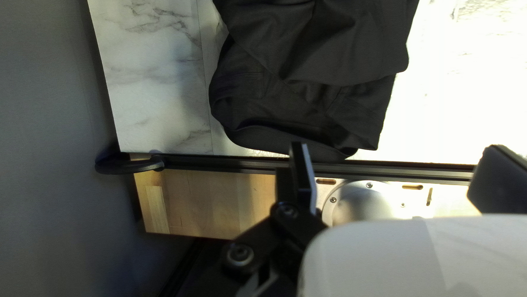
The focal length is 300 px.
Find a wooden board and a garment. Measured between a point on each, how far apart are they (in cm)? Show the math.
Wooden board: pixel (198, 203), depth ≈ 50.6 cm
Garment: pixel (313, 56), depth ≈ 33.3 cm
Gap across the image ≈ 25.6 cm
Depth gap = 50.6 − 33.3 = 17.3 cm
Distance = √(gap across the image² + depth gap²) = √(25.6² + 17.3²) = 30.9 cm
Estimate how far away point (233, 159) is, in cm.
44.5
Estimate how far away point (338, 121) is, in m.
0.359
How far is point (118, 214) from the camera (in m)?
0.528
